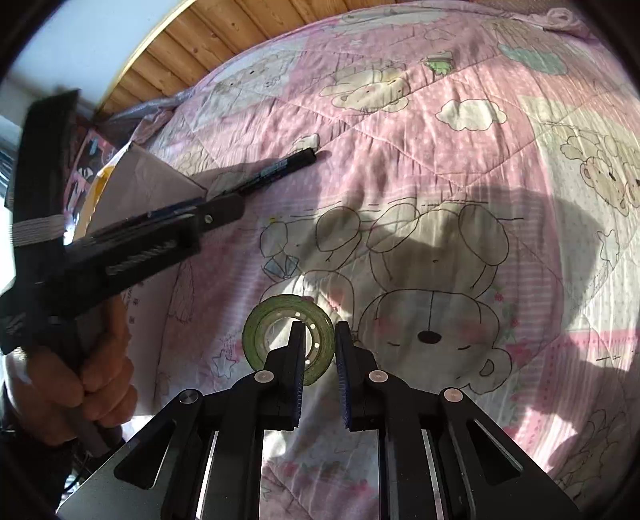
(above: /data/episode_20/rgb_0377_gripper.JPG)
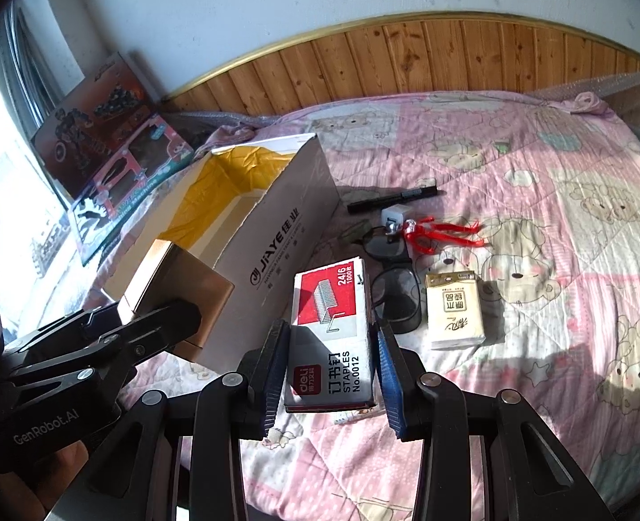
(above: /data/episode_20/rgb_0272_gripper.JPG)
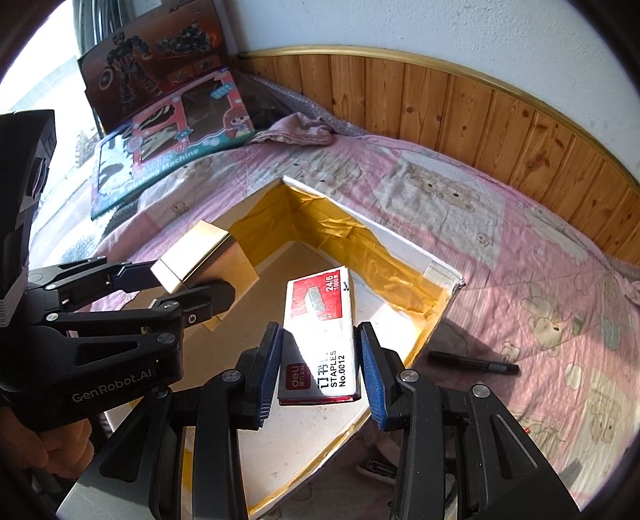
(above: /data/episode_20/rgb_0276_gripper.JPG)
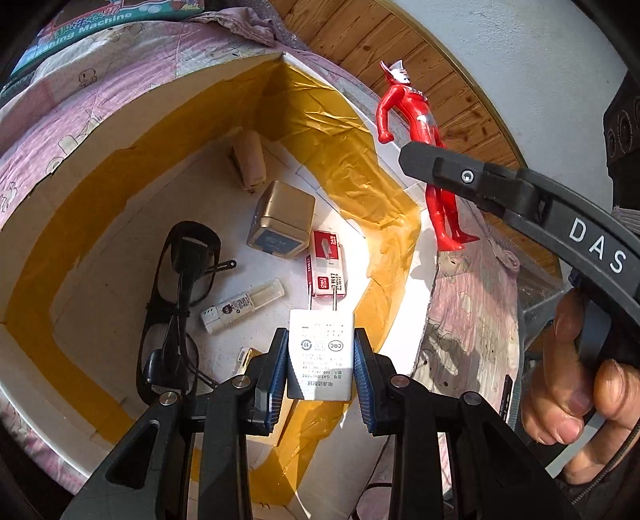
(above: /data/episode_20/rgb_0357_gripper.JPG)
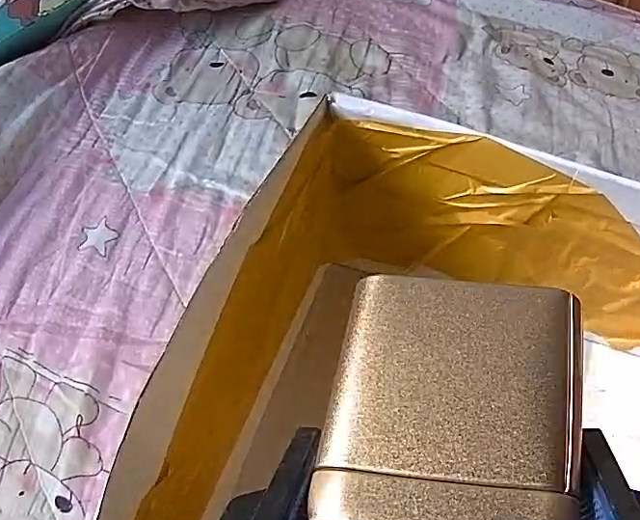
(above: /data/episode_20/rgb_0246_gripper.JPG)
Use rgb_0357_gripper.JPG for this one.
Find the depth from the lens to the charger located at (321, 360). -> 10.4 centimeters
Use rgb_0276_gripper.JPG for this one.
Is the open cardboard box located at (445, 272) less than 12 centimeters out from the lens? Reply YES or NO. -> NO
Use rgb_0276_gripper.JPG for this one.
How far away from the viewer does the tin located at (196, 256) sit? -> 13.2 centimeters
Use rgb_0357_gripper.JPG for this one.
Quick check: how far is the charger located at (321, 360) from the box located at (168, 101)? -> 17.9 centimeters
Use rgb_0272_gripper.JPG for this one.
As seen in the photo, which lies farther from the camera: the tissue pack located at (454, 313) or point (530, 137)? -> Point (530, 137)
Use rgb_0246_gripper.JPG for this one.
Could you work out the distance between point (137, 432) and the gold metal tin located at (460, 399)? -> 11.0 centimeters
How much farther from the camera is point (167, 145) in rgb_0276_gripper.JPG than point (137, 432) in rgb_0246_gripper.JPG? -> 30.4 centimeters
